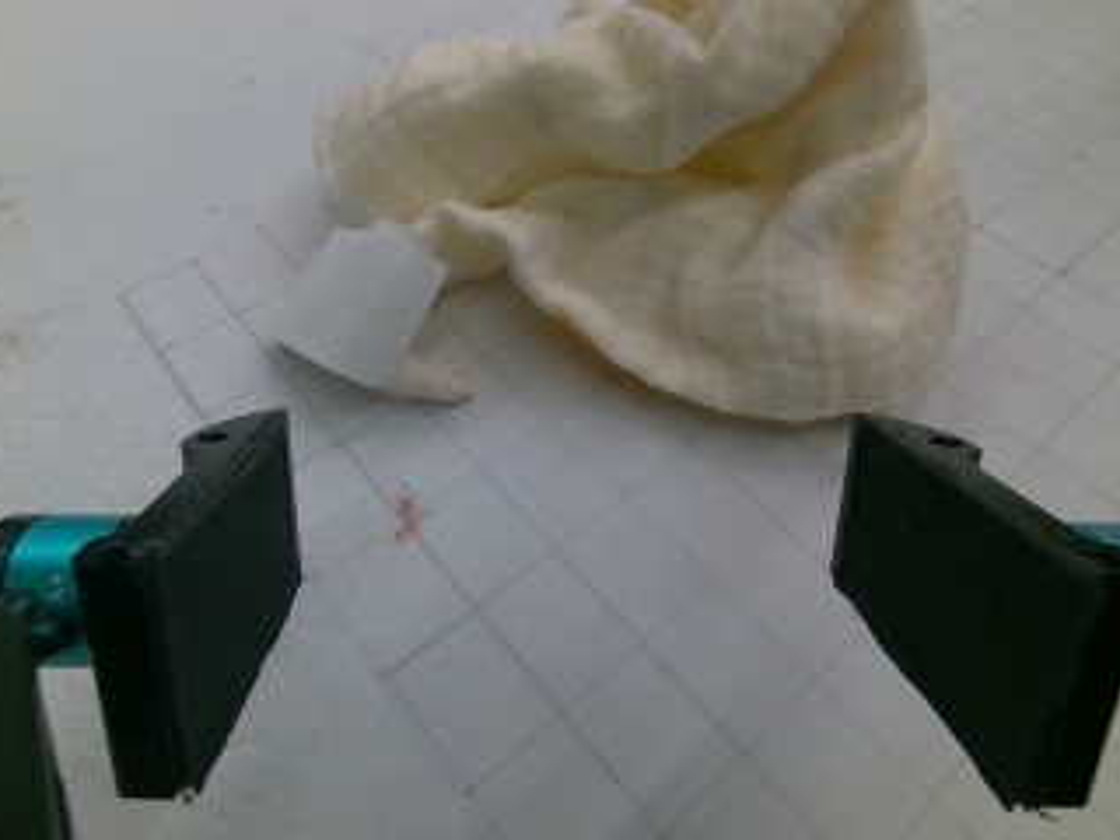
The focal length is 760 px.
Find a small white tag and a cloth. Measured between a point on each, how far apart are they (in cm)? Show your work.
Small white tag: at (355, 306), depth ~ 17.0 cm
Cloth: at (677, 159), depth ~ 16.3 cm
Gap across the image ~ 7.7 cm
Depth gap = 17.0 - 16.3 = 0.7 cm
Straight-line distance = sqrt(gap across the image**2 + depth gap**2) = sqrt(7.7**2 + 0.7**2) = 7.7 cm
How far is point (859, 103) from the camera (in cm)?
15.4
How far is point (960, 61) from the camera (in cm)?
26.6
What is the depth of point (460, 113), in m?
0.17
